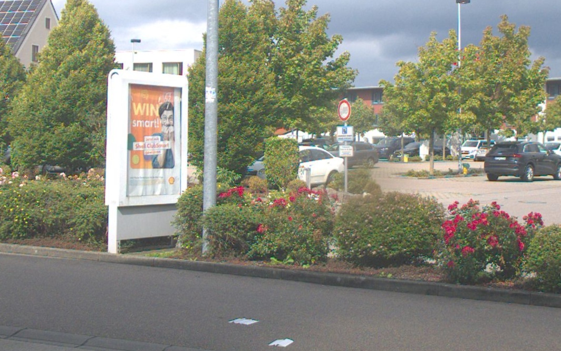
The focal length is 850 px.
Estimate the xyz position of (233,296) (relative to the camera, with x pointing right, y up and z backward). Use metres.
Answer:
(-0.50, -1.22, -9.07)

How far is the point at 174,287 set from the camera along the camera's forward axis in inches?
381

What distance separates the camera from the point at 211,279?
34.0ft

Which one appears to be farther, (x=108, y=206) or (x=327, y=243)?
(x=108, y=206)

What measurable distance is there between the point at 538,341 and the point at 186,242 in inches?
276

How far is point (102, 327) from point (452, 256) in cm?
403

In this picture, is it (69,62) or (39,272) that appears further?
(69,62)

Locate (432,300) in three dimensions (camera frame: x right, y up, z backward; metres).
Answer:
(1.60, -1.25, -9.04)

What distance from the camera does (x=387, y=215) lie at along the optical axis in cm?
1028

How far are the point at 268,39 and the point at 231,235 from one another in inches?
799

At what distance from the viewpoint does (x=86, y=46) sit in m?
32.9

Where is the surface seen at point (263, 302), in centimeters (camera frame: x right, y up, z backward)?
(-17, -125, -882)

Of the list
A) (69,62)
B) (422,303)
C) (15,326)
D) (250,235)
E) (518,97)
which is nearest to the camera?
(15,326)

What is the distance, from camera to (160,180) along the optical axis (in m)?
13.5

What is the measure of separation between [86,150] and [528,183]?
17.2 meters

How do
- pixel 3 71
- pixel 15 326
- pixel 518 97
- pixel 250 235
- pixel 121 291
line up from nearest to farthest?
pixel 15 326
pixel 121 291
pixel 250 235
pixel 3 71
pixel 518 97

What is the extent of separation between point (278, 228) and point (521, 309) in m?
4.09

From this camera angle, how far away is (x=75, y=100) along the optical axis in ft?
105

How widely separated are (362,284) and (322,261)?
1.13 metres

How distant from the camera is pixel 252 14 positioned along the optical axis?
2738cm

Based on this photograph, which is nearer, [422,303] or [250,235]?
[422,303]

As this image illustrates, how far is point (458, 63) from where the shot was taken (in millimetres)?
42175

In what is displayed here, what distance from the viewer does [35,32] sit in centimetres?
7767
